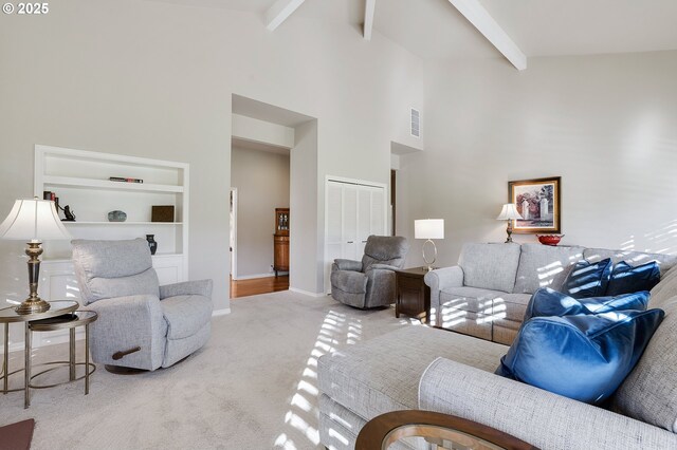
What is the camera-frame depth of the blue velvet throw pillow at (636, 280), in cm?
221.9
